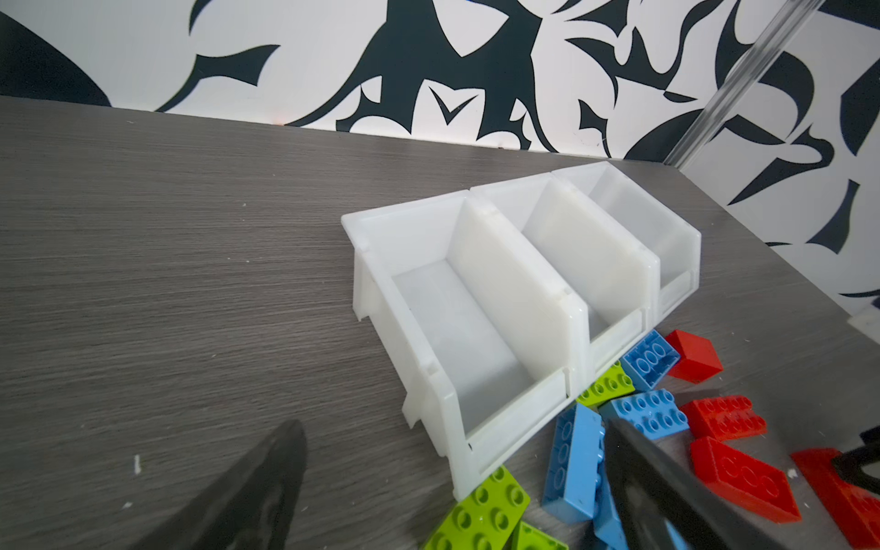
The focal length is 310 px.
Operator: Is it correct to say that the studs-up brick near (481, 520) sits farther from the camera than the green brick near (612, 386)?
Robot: No
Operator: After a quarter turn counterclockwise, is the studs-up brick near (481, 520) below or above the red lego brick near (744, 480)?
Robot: Below
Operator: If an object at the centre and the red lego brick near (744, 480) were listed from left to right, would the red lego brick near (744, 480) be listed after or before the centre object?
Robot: After
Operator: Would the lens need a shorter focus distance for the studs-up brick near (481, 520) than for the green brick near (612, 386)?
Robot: Yes
